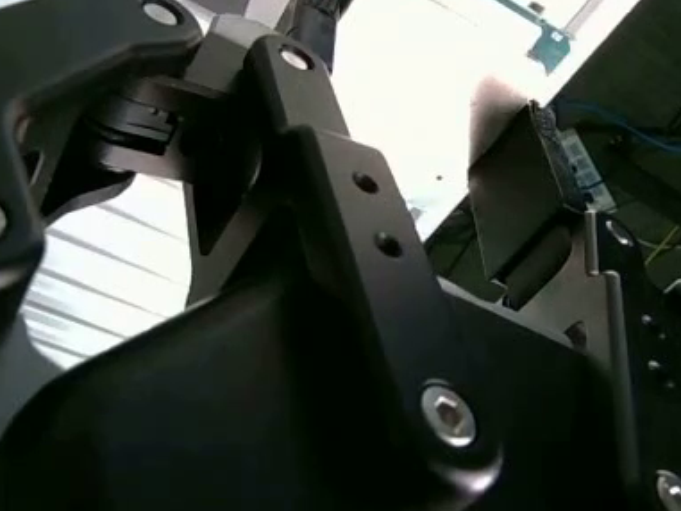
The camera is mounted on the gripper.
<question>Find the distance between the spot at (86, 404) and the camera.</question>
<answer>6.2 centimeters</answer>
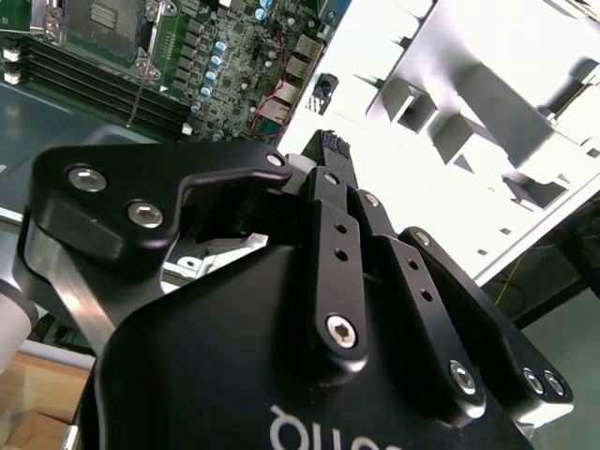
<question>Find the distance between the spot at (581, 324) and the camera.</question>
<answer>160.0 centimeters</answer>
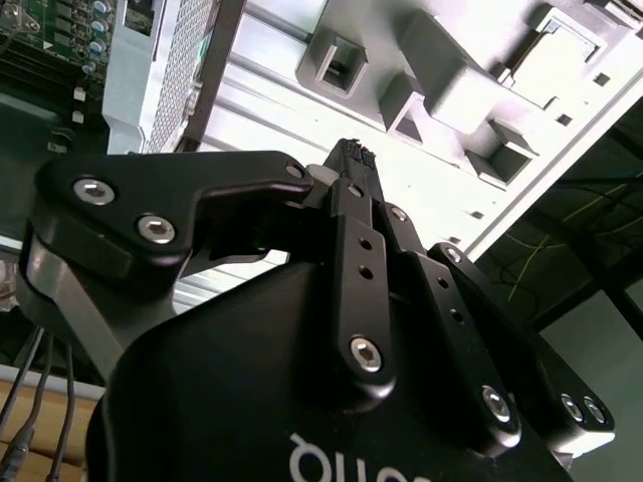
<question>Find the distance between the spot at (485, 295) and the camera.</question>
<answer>11.7 centimeters</answer>
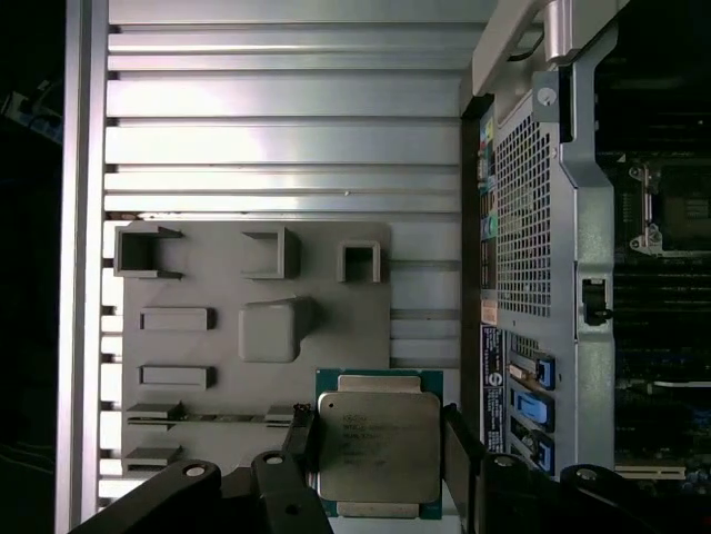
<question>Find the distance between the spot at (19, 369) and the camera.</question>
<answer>120.8 centimeters</answer>
